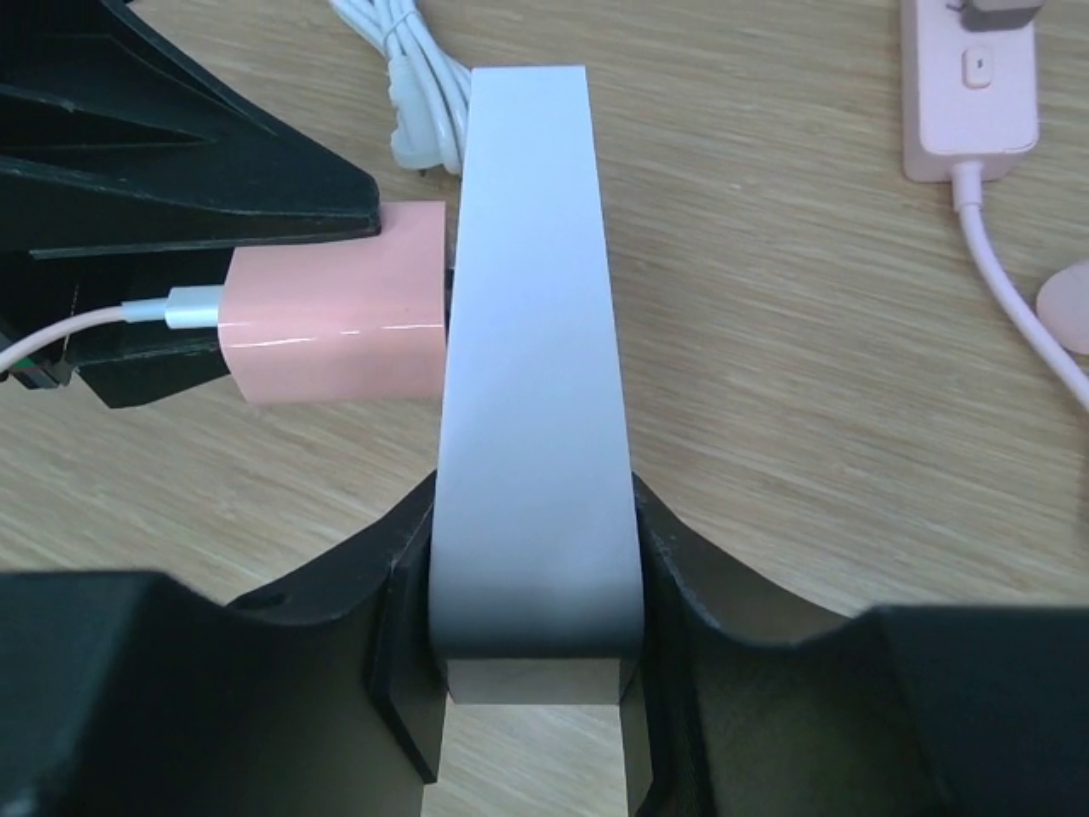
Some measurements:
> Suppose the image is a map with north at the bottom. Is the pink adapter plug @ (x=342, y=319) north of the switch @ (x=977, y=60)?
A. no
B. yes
B
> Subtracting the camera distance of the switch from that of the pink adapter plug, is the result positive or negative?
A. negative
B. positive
A
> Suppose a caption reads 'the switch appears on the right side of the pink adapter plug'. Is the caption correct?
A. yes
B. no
A
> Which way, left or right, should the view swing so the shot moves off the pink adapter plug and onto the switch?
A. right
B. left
A
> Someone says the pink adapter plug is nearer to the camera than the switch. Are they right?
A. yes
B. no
A
